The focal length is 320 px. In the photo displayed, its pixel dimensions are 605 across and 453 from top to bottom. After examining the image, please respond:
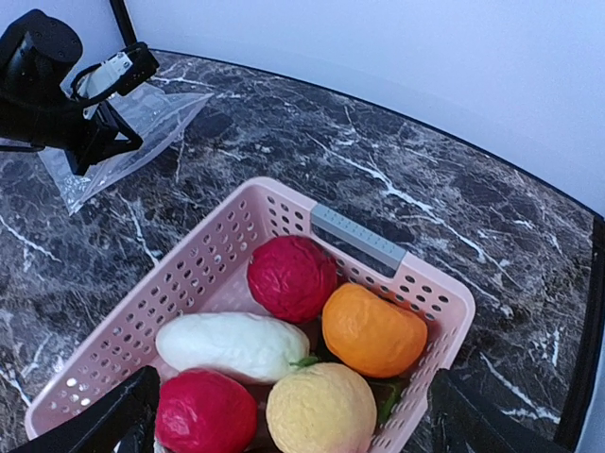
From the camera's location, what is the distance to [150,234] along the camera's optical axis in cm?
35.4

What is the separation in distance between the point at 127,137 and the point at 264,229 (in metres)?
0.213

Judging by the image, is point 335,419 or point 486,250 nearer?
point 335,419

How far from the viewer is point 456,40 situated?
0.343 meters

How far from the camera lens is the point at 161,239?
13.73 inches

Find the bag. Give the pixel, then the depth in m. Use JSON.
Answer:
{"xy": [143, 118], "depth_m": 0.494}

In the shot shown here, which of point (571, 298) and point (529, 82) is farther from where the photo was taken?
point (529, 82)

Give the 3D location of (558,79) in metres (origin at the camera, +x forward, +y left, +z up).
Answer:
(0.283, -0.332, 0.185)

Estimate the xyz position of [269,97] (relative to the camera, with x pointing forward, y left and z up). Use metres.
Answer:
(0.497, 0.039, 0.210)

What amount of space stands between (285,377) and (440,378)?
0.461ft

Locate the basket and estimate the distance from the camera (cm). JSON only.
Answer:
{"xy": [236, 213], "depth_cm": 27.7}

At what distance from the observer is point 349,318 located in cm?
21.3

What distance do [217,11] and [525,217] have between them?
0.645 meters

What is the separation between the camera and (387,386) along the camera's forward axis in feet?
0.692

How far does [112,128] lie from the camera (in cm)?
30.6

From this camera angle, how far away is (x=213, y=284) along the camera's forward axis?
0.961 feet

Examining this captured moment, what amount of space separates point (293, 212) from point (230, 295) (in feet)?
0.337

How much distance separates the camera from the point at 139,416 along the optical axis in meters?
0.079

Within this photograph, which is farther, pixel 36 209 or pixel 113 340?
pixel 36 209
